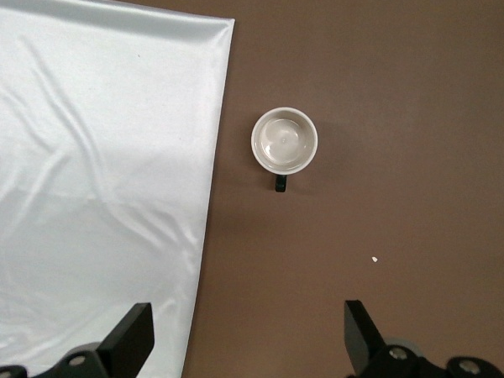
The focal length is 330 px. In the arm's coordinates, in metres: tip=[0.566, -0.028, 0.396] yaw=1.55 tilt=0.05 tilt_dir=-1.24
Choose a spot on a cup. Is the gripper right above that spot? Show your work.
Cup: at (284, 133)
Spot straight below the gripper: (273, 191)
Gap right in the image ~ 0.018 m
Gap up in the image ~ 0.097 m
Image right, in the arm's axes = (cos(yaw), sin(yaw)) = (cos(1.55), sin(1.55)) = (0.021, 1.000)
Image up, in the arm's axes = (-sin(yaw), cos(yaw)) = (-1.000, 0.021)
Move = gap right * image right + gap up * image up = 0.018 * (0.021, 1.000) + 0.097 * (-1.000, 0.021) = (-0.097, 0.020) m
Goal = tip + move = (0.566, -0.028) + (-0.097, 0.020) = (0.469, -0.008) m
Distance to move = sqrt((-0.097)**2 + 0.020**2) = 0.099 m
Lined up (within 0.02 m)? 0.099 >= 0.02, so no
